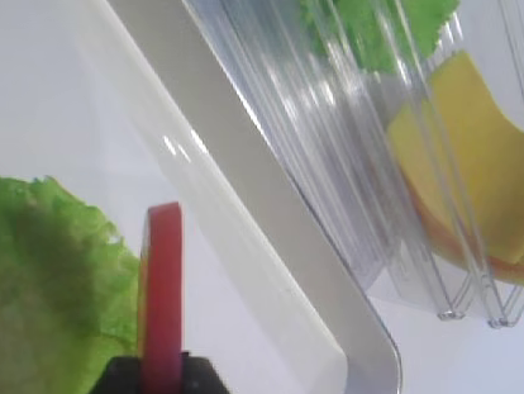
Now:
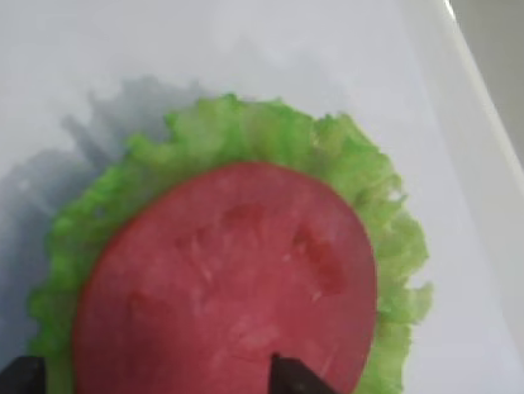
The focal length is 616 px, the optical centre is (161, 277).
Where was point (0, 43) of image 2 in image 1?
out of view
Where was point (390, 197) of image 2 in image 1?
[110, 241]
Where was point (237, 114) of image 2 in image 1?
out of view
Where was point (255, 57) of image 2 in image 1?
out of view
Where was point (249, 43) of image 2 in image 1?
out of view
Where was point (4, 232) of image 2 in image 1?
out of view
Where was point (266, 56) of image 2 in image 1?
out of view
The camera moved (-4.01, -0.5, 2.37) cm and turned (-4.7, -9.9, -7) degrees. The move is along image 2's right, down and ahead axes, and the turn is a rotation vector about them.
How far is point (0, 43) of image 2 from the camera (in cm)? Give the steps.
Match in image 1: out of view, so can't triangulate
Depth ≈ 13.2 cm
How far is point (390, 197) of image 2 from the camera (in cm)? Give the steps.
Match in image 1: (110, 241)
Lens distortion: small
Corrected for the turn = (110, 241) rotated by (4.7, 9.9, 7) degrees = (224, 190)
Disparity in x = 224 - 390 = -166 px
Pixels from centre = 224 - 161 = 63 px
Depth = (focal length × move right - pixels from centre × move ahead) / disparity = (616 × (-4.01) - 63 × 2.37) / (-166) = (-2470.16 - 149.31) / (-166) = -2619.47 / (-166) = 15.8 cm
